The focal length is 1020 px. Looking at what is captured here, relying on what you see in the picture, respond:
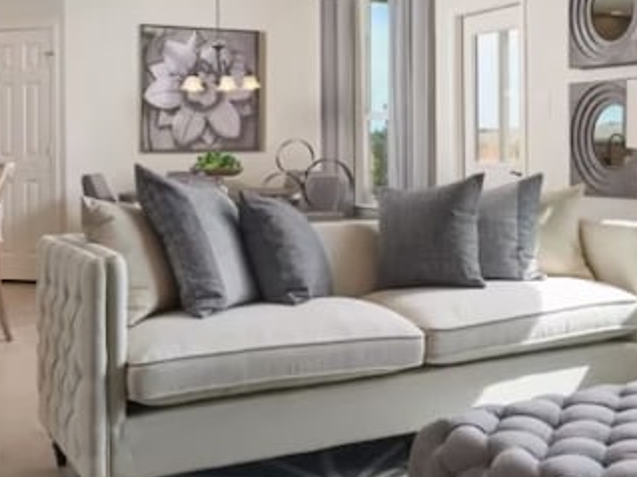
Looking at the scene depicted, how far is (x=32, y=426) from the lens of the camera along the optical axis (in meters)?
3.96

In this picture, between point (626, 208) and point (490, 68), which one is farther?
point (490, 68)

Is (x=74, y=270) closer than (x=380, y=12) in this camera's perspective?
Yes

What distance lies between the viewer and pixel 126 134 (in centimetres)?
829

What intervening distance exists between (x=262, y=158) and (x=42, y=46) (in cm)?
202

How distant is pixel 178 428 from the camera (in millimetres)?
2974

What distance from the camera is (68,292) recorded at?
10.1 feet

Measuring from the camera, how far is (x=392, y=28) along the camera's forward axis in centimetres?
749

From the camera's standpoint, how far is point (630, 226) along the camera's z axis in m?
3.99

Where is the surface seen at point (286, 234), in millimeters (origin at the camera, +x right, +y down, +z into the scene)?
(-108, -14, 3479)

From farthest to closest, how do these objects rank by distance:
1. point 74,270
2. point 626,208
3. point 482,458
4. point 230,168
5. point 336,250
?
point 230,168 → point 626,208 → point 336,250 → point 74,270 → point 482,458

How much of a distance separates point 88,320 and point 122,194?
5319 millimetres

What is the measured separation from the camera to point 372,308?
3.41m

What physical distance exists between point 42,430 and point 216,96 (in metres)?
5.12

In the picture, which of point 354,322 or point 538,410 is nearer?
point 538,410

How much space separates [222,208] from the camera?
11.5 ft

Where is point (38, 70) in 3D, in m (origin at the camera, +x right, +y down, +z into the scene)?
(-2.19, -1.32, 8.06)

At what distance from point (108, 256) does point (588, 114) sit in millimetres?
3565

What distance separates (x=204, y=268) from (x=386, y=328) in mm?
615

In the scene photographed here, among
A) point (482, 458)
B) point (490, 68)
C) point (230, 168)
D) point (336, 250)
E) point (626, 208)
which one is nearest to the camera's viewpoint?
point (482, 458)

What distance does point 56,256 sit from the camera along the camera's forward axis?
3260 millimetres

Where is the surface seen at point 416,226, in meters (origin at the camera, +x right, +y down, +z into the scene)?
(0.37, -0.05, 3.79)

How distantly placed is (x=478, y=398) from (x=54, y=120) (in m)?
5.47
